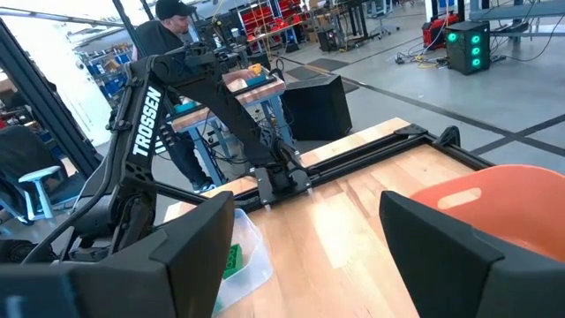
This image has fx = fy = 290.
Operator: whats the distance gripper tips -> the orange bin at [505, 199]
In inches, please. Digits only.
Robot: 15.1
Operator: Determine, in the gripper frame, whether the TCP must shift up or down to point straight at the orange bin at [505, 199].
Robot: down
